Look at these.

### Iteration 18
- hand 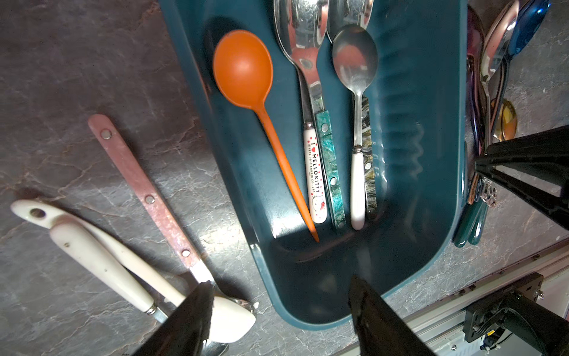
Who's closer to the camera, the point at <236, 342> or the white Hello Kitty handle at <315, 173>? white Hello Kitty handle at <315, 173>
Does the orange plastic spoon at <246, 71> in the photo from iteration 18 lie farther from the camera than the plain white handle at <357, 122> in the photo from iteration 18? No

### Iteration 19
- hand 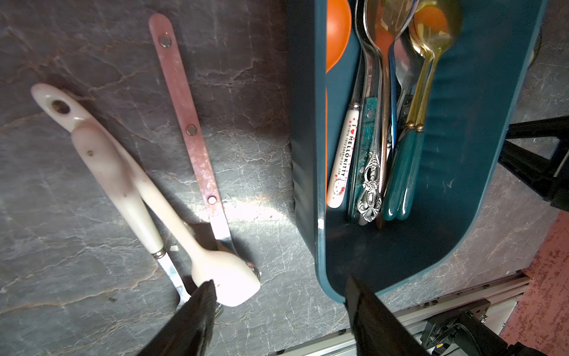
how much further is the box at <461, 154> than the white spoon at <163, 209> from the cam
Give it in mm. 43

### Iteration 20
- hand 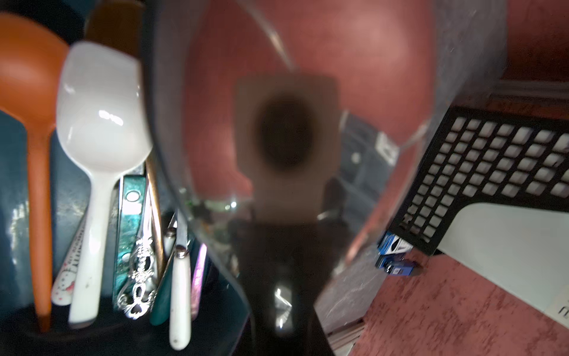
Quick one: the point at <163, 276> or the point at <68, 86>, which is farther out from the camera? point at <163, 276>
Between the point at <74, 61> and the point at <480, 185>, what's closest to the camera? point at <74, 61>
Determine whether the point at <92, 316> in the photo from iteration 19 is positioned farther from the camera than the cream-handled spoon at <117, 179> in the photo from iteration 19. Yes
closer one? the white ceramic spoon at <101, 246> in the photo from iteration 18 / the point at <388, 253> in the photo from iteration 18 white ceramic spoon at <101, 246> in the photo from iteration 18
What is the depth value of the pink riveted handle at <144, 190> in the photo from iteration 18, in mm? 136
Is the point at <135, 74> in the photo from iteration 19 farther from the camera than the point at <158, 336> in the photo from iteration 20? No
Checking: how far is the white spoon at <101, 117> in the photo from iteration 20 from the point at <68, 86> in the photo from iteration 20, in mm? 15
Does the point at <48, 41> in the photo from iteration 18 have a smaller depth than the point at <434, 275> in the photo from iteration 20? Yes
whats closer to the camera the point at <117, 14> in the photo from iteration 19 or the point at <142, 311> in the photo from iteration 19 point at <117, 14> in the photo from iteration 19
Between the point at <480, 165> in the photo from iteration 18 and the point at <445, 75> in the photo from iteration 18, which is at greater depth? point at <480, 165> in the photo from iteration 18
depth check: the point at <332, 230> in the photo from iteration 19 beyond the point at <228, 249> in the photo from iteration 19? Yes
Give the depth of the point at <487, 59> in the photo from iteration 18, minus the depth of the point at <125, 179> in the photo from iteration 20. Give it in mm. 86
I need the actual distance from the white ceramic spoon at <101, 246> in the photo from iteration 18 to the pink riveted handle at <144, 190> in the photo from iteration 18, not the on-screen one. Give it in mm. 46
